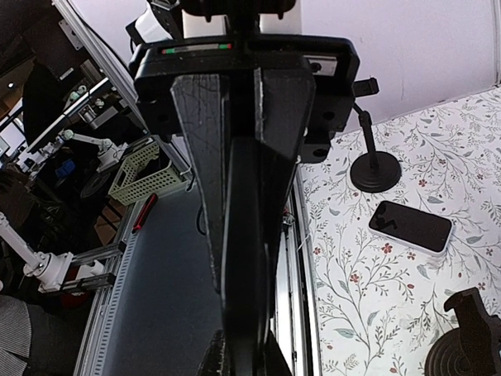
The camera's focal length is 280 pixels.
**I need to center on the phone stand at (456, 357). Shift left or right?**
Right, judging by the image.

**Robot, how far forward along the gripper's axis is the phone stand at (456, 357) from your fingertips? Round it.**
The phone stand at (456, 357) is 0.07 m ahead.

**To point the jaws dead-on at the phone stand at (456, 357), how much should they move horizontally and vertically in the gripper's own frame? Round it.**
It's 0.28 m right and 0.21 m down in the gripper's frame.

